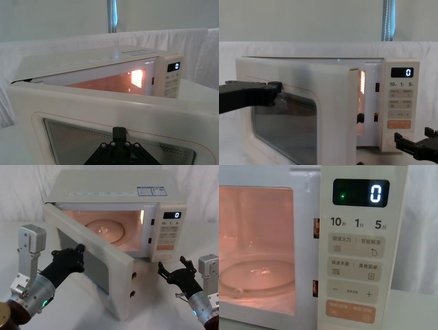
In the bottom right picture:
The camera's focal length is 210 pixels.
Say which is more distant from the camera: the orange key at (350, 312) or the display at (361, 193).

the orange key

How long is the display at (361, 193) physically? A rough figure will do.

53 millimeters

